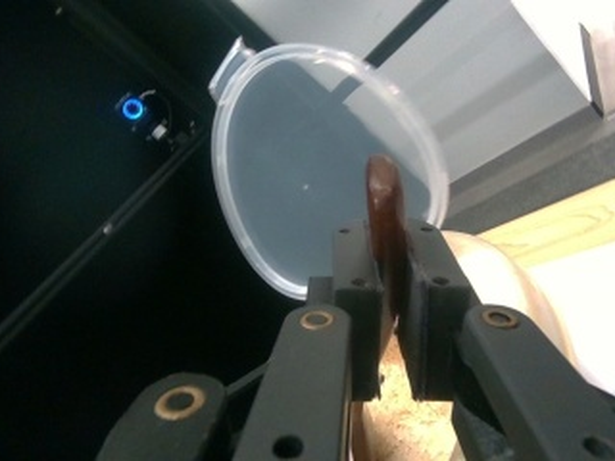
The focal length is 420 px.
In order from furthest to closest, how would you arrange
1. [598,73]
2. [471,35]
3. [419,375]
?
[598,73] → [471,35] → [419,375]

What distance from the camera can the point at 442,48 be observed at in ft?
4.964

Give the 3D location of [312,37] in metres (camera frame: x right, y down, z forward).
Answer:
(0.023, -0.774, 1.673)

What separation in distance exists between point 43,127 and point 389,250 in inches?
52.05

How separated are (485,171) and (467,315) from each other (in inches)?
75.89

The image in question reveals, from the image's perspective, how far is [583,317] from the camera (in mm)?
275

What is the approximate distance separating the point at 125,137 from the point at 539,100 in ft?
4.830

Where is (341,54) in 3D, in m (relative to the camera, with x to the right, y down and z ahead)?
(0.015, -0.075, 0.176)

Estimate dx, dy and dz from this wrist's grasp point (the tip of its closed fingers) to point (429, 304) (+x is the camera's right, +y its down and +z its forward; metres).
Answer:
(0.004, 0.005, -0.036)

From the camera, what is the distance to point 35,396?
975mm

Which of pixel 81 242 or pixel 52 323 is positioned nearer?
pixel 52 323

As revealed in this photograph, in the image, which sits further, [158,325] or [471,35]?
[471,35]

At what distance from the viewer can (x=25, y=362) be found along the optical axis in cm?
98.4

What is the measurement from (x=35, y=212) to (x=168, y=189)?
0.342 m

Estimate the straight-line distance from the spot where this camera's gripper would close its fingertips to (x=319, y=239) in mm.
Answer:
137

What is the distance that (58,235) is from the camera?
110.0 centimetres

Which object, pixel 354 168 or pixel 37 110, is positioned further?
pixel 37 110

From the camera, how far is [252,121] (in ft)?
0.776

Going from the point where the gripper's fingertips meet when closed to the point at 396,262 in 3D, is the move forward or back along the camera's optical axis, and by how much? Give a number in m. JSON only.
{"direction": "back", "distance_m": 0.020}

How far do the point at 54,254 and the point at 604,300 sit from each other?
3.794 feet

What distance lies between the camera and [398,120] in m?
0.167

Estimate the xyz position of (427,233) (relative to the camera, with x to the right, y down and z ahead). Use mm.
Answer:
(29, 1, 99)

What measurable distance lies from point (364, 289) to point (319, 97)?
0.449 feet

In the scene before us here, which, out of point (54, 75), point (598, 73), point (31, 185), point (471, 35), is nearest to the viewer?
point (31, 185)

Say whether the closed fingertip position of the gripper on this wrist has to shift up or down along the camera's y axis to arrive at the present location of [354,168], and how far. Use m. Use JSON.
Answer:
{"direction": "up", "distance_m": 0.038}

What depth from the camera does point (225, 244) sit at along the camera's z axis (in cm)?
136.5

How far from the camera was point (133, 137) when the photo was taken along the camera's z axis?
4.301ft
